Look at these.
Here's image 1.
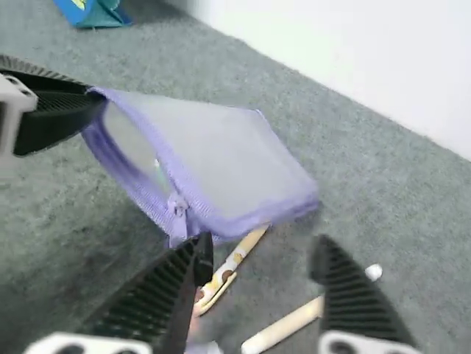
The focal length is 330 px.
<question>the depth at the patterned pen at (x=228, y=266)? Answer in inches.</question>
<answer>10.8 inches</answer>
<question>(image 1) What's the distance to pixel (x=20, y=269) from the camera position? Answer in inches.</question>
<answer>9.8 inches</answer>
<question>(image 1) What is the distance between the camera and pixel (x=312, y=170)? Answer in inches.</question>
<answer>15.0 inches</answer>
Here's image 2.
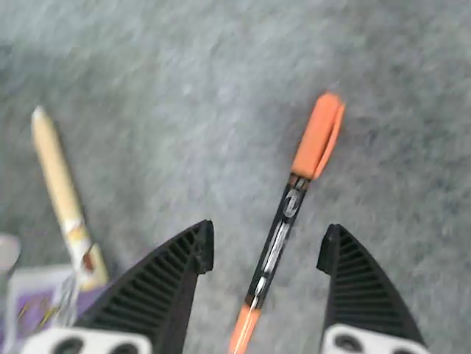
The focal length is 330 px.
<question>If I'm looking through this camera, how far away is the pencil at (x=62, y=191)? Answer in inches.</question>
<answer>7.8 inches</answer>
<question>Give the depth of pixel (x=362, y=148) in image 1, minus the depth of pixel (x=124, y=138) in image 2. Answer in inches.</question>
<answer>8.9 inches</answer>
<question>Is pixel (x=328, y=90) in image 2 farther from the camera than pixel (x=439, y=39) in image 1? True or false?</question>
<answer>false</answer>
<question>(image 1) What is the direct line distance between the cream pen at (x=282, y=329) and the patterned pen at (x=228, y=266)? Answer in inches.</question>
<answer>2.5 inches</answer>
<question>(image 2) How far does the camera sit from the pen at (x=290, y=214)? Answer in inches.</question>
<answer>7.1 inches</answer>
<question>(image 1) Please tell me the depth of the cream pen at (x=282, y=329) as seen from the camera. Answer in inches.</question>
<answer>9.8 inches</answer>
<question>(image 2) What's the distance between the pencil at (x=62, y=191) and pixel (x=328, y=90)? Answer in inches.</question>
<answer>6.5 inches</answer>
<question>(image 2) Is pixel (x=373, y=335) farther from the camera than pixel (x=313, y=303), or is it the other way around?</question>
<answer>pixel (x=313, y=303)</answer>
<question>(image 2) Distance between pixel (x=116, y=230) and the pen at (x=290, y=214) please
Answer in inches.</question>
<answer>4.1 inches</answer>
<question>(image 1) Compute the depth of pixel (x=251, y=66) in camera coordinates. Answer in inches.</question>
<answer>20.3 inches</answer>
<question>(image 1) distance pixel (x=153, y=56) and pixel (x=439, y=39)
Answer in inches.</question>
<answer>14.9 inches</answer>
